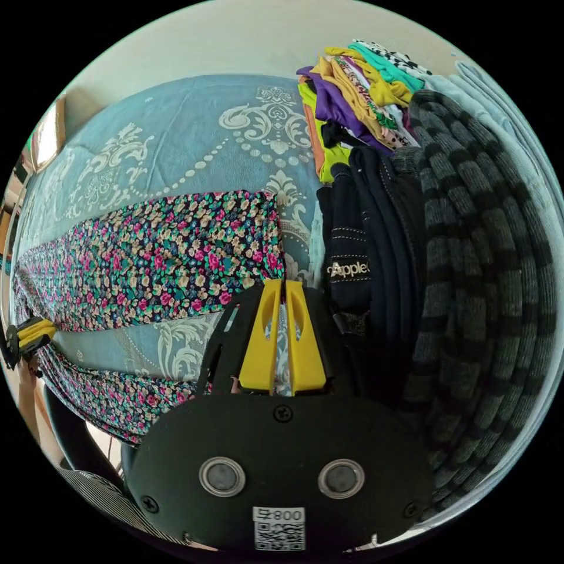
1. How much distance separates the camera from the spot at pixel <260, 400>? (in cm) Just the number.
5
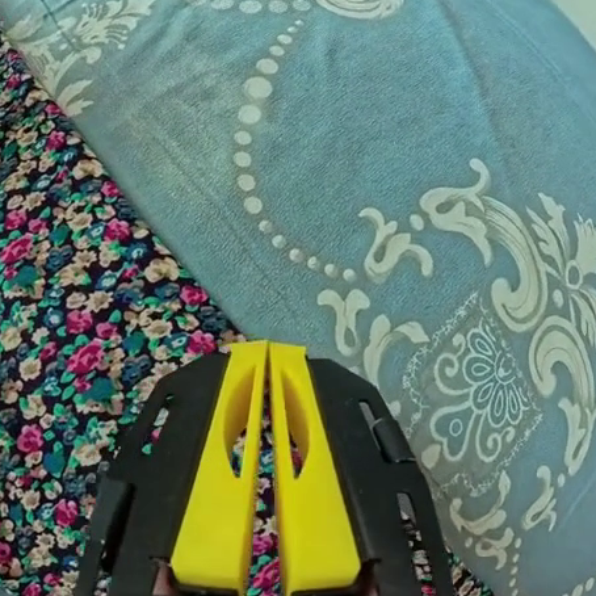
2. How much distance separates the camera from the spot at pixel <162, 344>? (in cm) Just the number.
21
